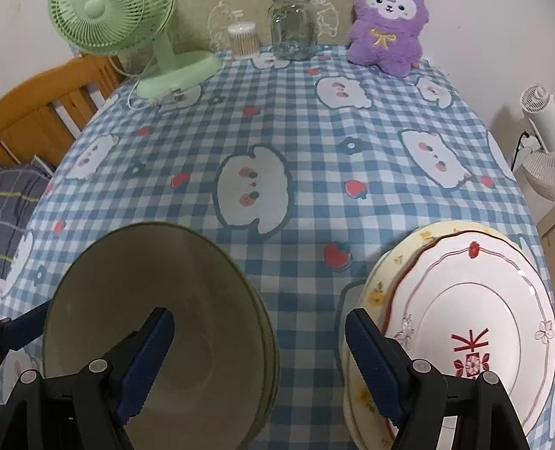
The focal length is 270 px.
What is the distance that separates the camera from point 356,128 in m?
0.305

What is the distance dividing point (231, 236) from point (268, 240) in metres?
0.034

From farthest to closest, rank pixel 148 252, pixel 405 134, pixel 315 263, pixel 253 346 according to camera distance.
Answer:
pixel 405 134
pixel 315 263
pixel 148 252
pixel 253 346

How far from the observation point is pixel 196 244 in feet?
0.373

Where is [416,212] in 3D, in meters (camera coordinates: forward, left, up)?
(0.236, -0.137, 0.014)

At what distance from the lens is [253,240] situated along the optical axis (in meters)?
0.233

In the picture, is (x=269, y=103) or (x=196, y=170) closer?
(x=196, y=170)

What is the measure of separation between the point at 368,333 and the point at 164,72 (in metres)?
0.522

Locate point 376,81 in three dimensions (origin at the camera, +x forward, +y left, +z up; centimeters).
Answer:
(37.7, -16.8, 24.3)

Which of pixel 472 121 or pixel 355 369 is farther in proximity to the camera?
pixel 472 121

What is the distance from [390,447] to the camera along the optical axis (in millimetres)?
102

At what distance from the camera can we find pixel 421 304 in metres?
0.155

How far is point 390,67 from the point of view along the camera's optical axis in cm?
38.3

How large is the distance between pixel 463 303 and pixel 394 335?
0.081 metres

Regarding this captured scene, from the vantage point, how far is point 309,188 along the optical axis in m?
0.260

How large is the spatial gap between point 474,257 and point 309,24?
440 millimetres

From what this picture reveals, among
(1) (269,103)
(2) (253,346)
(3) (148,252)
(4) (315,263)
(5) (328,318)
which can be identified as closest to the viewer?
(2) (253,346)

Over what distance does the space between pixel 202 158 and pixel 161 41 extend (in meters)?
0.289

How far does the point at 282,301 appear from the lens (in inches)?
7.97

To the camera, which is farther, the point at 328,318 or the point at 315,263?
the point at 315,263

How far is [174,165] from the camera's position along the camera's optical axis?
0.294 meters

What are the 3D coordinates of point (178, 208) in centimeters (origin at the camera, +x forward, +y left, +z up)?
(25.8, 10.1, 1.8)

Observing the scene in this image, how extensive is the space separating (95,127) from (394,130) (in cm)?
48.2
